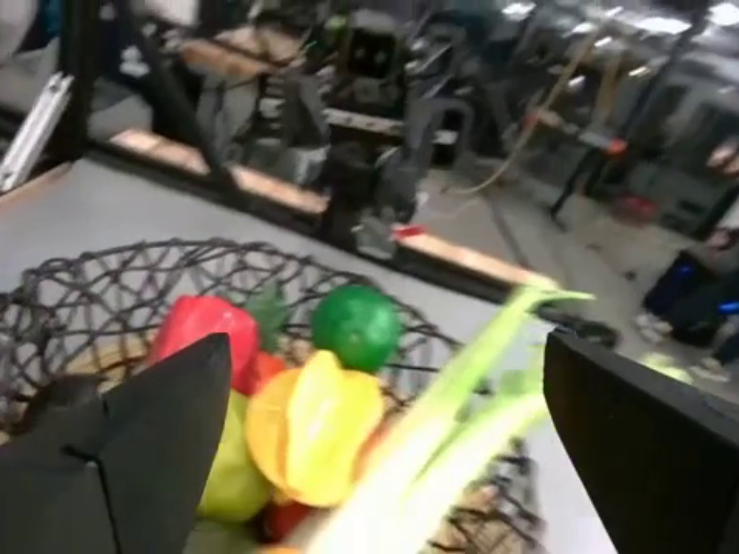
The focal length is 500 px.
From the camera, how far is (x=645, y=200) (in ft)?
15.553

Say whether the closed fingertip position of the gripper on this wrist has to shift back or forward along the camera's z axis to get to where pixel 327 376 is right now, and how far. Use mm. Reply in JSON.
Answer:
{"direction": "forward", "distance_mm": 167}

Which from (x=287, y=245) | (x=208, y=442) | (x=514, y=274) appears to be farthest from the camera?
(x=514, y=274)

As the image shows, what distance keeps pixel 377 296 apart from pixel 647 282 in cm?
410.6

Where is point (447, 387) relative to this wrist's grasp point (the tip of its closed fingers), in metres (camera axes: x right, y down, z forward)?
(0.042, 0.052, 0.207)

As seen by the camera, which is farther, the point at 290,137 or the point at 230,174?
the point at 230,174

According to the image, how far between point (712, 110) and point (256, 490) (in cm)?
531.0

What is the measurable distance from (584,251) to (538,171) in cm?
95.7

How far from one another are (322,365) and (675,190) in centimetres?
526.1

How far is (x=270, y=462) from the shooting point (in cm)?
24.7

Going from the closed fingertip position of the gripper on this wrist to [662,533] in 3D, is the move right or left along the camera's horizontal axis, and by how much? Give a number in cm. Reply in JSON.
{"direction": "right", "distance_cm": 3.6}

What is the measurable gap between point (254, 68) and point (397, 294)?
1.182 metres

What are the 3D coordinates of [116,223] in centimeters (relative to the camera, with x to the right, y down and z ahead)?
(-27.6, -5.8, 53.2)

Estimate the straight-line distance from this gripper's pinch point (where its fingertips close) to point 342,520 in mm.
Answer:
187

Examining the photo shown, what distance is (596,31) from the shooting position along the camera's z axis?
405.8 cm

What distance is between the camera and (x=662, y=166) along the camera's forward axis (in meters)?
4.604

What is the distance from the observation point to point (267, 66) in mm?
1563

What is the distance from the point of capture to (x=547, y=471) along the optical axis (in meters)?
0.467

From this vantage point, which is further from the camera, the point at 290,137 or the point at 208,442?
the point at 290,137

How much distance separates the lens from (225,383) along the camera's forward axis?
0.099m

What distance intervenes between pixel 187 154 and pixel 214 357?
73.1 cm

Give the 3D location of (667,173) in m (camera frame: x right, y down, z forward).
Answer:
(2.714, -0.949, 4.619)

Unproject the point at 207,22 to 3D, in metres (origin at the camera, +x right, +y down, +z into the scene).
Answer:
(-0.569, -0.891, 1.708)

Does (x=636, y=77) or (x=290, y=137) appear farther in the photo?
(x=636, y=77)

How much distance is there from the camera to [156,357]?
0.316 metres

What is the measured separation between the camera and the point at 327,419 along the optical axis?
258mm

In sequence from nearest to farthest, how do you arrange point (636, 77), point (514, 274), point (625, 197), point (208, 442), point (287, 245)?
point (208, 442)
point (287, 245)
point (514, 274)
point (636, 77)
point (625, 197)
